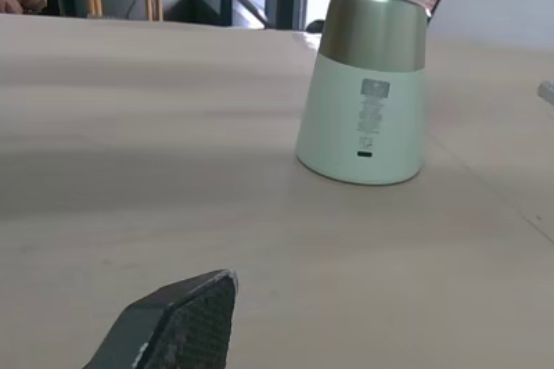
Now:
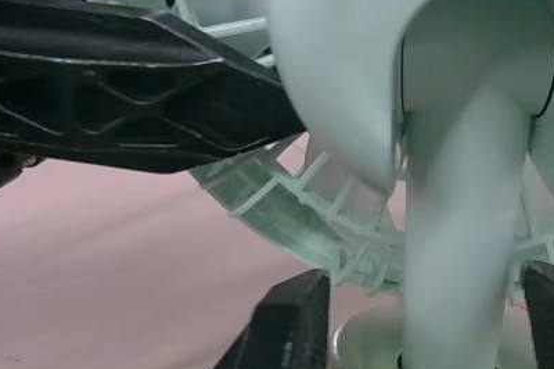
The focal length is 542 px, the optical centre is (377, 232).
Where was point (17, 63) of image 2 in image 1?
out of view
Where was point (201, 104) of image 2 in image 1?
out of view
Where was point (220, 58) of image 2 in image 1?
out of view
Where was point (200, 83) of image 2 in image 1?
out of view
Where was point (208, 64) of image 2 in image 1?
out of view
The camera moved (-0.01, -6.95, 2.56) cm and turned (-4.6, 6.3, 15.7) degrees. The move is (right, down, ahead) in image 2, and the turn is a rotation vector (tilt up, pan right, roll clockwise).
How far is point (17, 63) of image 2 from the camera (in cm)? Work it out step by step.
Match in image 1: out of view, so can't triangulate
Estimated depth ~ 8.2 cm
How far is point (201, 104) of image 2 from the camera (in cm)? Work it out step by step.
Match in image 1: out of view, so can't triangulate
Estimated depth ~ 8.8 cm
